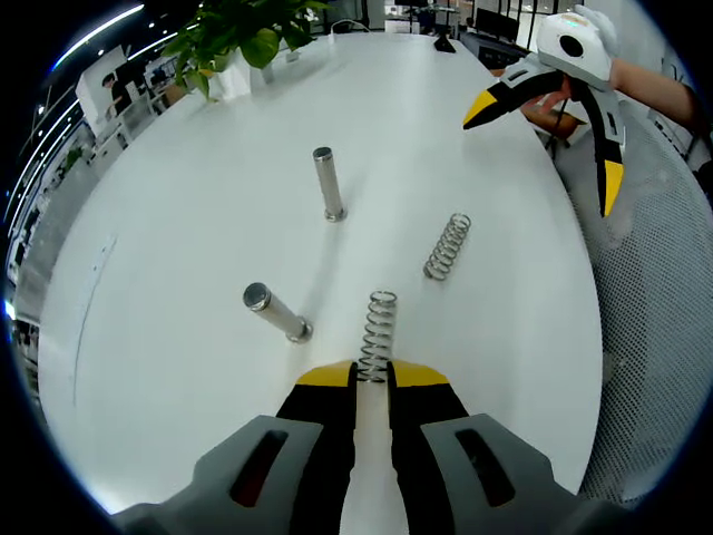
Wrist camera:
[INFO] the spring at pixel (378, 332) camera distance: 13.3 cm.
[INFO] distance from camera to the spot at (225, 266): 16.1 cm.
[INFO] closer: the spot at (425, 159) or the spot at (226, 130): The spot at (425, 159).
